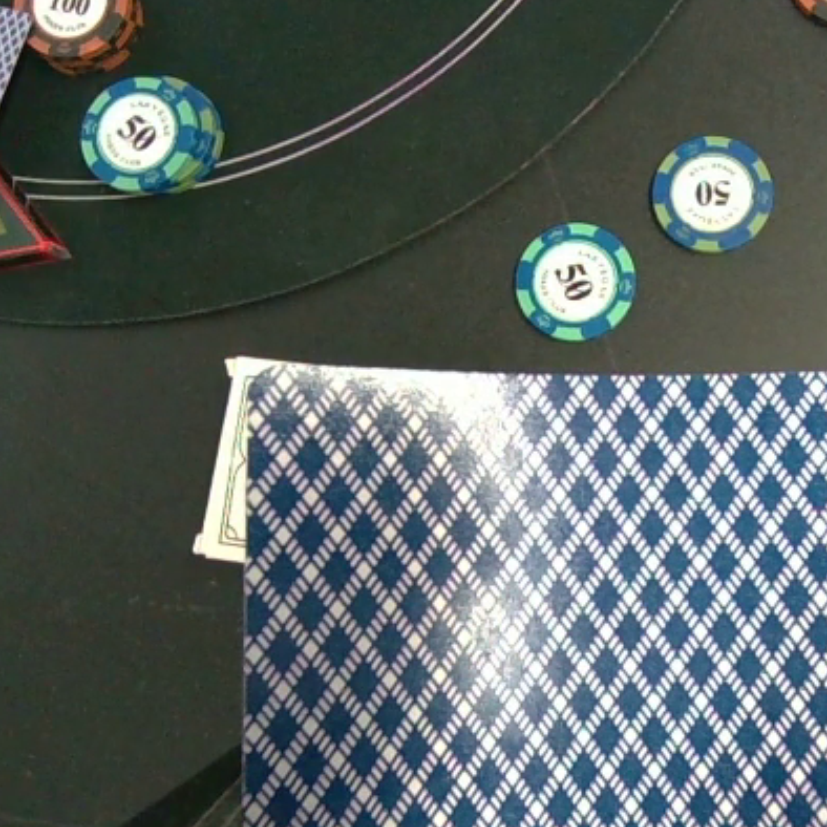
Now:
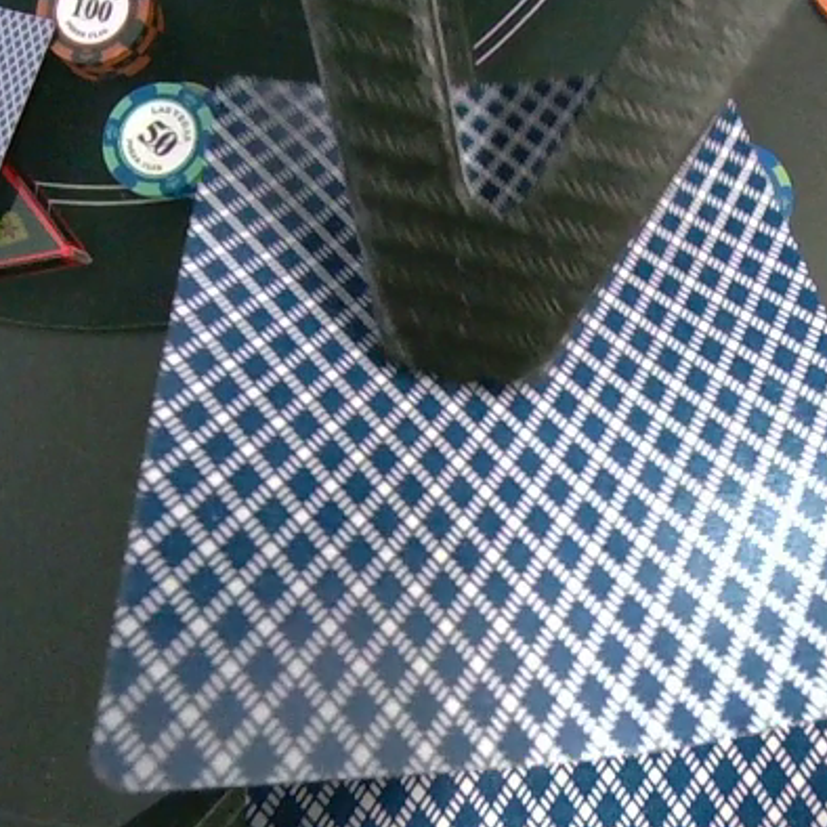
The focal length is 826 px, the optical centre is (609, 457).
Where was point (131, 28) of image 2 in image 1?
[109, 22]
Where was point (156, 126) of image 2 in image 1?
[135, 121]
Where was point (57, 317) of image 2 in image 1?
[36, 313]
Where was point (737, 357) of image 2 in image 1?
moved
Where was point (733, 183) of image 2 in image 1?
moved
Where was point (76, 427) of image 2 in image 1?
[56, 423]
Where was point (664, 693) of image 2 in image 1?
moved
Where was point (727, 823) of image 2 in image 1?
moved
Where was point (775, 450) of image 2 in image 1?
moved
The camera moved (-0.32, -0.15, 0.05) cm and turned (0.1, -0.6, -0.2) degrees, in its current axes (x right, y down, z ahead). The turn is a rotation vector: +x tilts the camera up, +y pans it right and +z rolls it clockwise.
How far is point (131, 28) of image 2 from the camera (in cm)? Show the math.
In image 1: (109, 22)
Lens distortion: small
Corrected for the turn = (109, 22) rotated by (-0.1, 0.6, 0.2) degrees = (123, 25)
Parallax in x = 123 - 131 = -8 px, too small to triangulate
Estimated depth ≈ 27.8 cm
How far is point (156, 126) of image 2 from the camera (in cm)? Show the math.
In image 1: (135, 121)
Lens distortion: small
Corrected for the turn = (135, 121) rotated by (-0.1, 0.6, 0.2) degrees = (148, 123)
Parallax in x = 148 - 156 = -8 px, too small to triangulate
Estimated depth ≈ 27.8 cm
